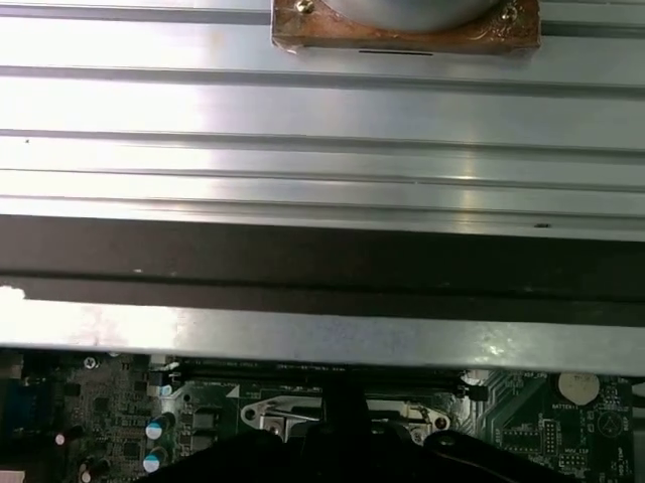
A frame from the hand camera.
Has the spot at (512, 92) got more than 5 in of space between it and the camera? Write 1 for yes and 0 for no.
1
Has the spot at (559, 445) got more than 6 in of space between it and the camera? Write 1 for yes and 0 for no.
1
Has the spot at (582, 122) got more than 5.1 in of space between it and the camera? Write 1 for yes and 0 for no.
1
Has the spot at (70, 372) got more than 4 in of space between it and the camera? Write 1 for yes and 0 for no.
1
